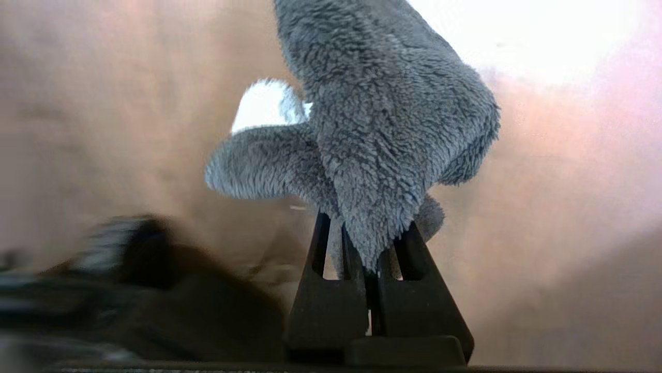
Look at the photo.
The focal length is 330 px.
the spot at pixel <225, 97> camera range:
43.0 centimeters
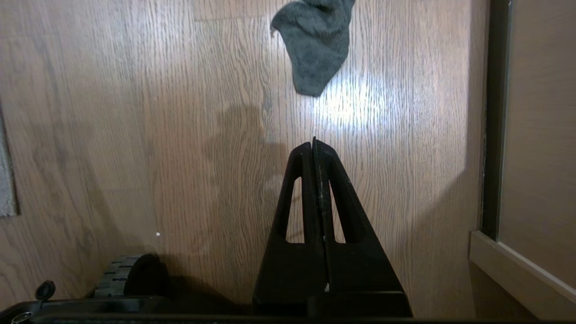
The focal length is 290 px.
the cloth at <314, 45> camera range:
48.9 centimeters
